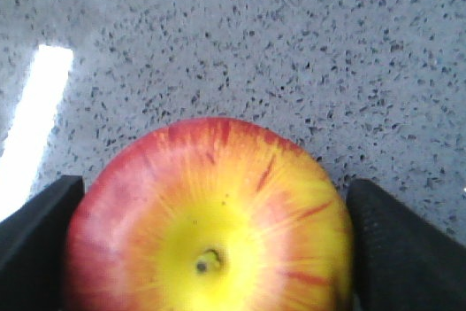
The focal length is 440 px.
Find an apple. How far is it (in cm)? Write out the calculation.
Location: (212, 225)
Endpoints: (71, 222), (350, 222)
Span in pixels = 350 − 71 = 279 px
True span ≈ 6.6 cm
Depth = focal length × true span / span in pixels = 440 × 6.6 / 279 = 10.4 cm
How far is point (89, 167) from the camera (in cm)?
16.2
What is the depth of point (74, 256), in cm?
9.9
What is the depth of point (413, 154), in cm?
16.0
